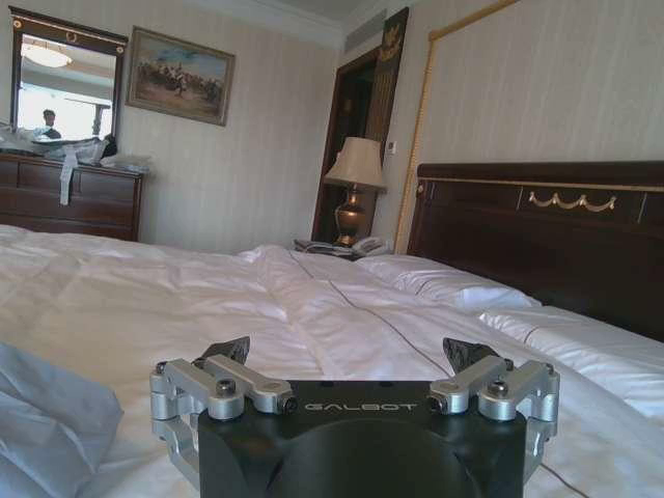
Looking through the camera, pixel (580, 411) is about 66.3 centimetres away.
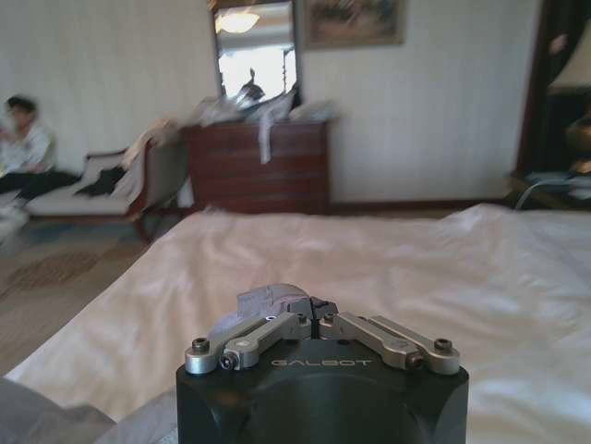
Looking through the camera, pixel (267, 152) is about 278.7 centimetres away.
